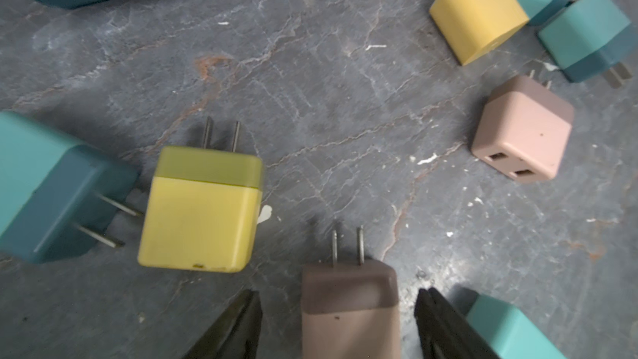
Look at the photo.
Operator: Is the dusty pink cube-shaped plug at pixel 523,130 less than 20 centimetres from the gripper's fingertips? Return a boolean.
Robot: True
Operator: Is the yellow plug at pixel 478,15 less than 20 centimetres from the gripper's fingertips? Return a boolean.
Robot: True
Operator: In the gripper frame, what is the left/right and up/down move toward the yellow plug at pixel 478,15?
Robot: 8.2 centimetres right, then 8.9 centimetres up
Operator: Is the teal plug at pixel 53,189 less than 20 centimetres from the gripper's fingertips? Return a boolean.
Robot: True
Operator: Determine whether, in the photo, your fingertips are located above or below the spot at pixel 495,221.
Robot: Below
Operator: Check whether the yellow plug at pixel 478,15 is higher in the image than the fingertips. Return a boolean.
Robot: True
